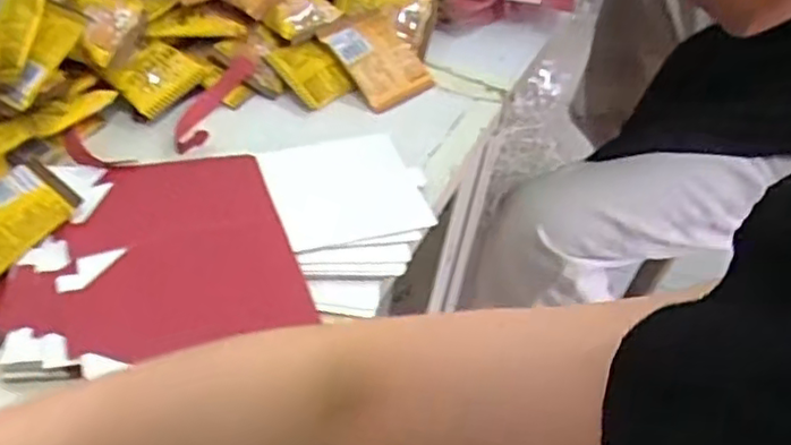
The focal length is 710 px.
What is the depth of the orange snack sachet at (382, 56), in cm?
61.0
